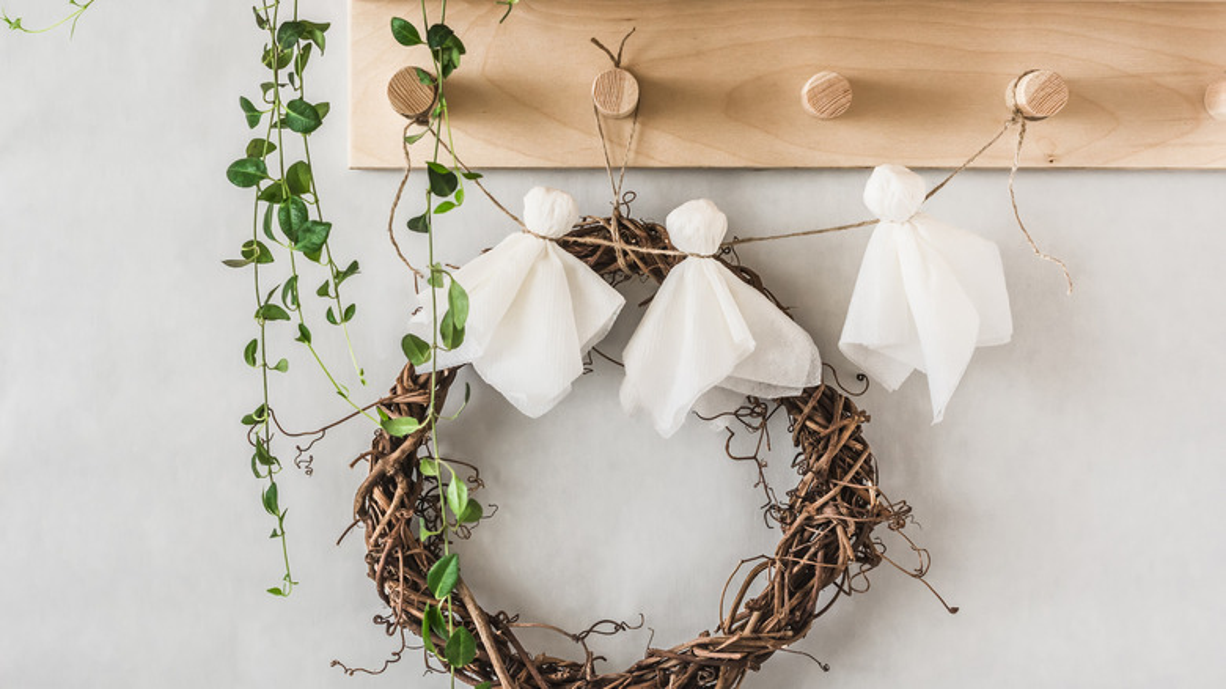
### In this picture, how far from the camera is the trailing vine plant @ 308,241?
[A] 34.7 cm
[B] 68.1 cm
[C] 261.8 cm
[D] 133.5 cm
B

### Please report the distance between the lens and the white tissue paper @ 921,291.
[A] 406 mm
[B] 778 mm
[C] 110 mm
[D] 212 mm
B

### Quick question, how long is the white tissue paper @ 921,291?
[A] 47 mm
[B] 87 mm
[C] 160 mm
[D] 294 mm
C

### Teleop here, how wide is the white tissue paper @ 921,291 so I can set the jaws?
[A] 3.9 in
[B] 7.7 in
A

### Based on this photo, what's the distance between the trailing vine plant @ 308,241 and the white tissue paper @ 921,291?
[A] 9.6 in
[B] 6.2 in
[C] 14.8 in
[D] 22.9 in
C

